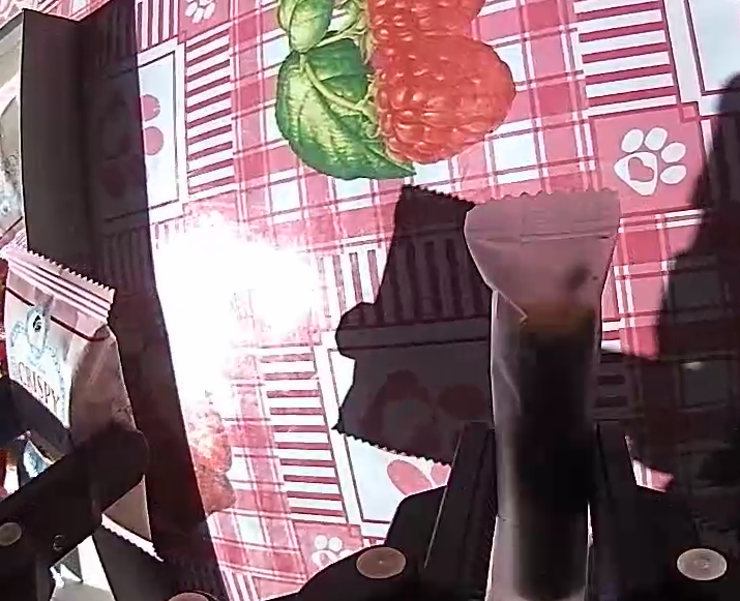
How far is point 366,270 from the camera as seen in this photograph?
0.216m

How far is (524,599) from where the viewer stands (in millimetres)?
124

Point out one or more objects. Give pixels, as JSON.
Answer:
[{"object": "cranberry packet", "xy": [53, 356]}]

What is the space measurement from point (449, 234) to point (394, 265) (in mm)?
22

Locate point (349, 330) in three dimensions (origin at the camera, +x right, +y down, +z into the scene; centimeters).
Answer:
(-0.7, 1.0, 22.3)

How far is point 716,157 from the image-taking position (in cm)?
15.7

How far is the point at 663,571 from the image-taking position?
2.92 inches

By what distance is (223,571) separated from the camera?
0.897ft

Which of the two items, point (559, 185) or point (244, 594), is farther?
point (244, 594)

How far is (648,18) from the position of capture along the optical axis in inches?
6.35

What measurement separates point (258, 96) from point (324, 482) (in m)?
0.146

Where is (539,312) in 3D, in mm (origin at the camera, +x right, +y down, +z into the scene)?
(29, 2, 109)

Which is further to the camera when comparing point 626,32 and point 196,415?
point 196,415

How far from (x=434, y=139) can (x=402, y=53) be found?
0.032 m

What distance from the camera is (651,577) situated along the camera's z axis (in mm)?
74

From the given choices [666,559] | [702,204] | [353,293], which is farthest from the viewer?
[353,293]

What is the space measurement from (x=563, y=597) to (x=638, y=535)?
0.049m

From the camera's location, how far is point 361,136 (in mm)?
212
